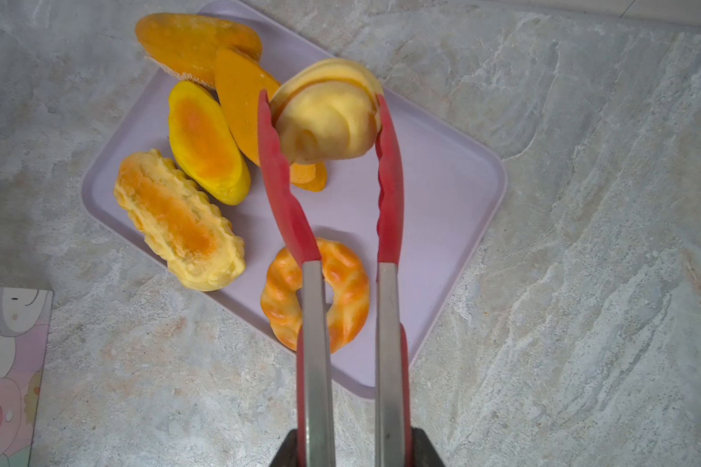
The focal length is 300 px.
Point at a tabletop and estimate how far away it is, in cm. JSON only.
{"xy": [590, 221], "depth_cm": 31.1}
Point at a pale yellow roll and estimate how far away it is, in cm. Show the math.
Pixel: (327, 114)
Edge pixels: (272, 117), (378, 104)
Apparent size = sqrt((378 - 272)^2 + (117 - 104)^2) = 107 px
Real size ≈ 4.9 cm
Depth = focal length * real size / apparent size = 300 * 4.9 / 107 = 13.7 cm
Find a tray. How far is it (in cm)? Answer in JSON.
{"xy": [451, 183], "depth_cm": 31.3}
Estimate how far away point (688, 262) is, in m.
0.31
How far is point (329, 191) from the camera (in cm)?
31.4
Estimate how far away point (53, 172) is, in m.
0.32
